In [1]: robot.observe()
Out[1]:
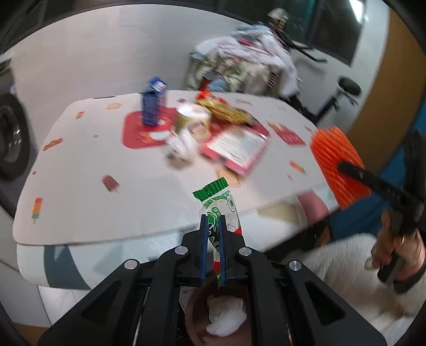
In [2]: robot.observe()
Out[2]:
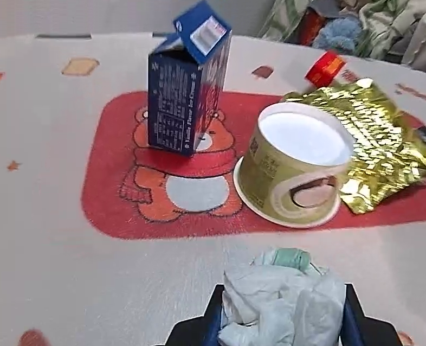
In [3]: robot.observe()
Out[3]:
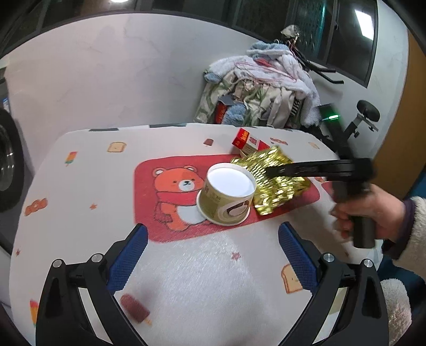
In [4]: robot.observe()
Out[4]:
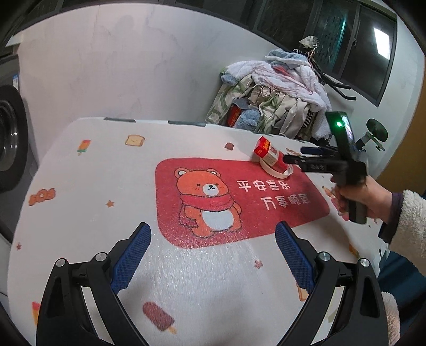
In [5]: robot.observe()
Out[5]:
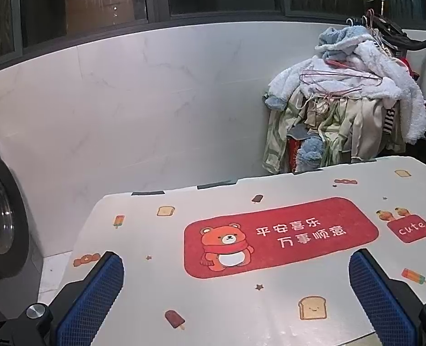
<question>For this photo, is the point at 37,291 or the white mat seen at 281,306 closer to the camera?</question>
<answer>The white mat seen at 281,306.</answer>
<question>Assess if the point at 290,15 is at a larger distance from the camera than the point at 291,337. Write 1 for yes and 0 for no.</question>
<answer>1</answer>
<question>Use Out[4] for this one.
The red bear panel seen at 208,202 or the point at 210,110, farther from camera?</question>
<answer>The point at 210,110 sits farther back.</answer>
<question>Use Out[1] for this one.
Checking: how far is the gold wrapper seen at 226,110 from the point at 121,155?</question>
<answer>approx 0.247 metres</answer>
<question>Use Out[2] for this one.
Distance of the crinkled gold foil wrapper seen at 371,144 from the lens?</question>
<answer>Roughly 0.264 metres.</answer>
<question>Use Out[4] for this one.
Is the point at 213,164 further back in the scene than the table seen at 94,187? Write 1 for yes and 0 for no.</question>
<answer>1</answer>
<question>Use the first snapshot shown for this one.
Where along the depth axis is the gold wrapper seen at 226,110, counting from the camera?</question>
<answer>Its depth is about 0.356 metres.</answer>
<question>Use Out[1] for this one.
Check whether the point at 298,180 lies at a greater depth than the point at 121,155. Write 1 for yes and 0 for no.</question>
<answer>1</answer>
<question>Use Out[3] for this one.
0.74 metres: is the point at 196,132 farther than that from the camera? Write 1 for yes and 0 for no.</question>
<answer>0</answer>
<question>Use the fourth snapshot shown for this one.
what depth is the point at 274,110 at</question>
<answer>It's roughly 0.808 metres from the lens.</answer>
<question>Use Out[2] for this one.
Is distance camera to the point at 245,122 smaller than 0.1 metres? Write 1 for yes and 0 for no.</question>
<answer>0</answer>
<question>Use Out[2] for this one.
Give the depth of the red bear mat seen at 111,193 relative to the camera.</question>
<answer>About 0.234 metres from the camera.</answer>
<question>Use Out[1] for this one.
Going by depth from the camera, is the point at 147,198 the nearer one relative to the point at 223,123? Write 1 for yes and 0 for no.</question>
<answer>1</answer>
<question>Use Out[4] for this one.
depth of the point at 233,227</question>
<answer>0.227 metres from the camera.</answer>
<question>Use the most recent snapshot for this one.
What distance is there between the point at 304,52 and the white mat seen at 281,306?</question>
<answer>Somewhere around 1.380 metres.</answer>
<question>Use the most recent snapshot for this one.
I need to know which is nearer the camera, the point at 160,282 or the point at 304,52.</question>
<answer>The nearer one is the point at 160,282.</answer>
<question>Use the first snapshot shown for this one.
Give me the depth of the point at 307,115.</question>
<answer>That's 1.054 metres.</answer>
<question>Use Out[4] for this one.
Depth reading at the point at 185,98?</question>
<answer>Estimated at 1.003 metres.</answer>
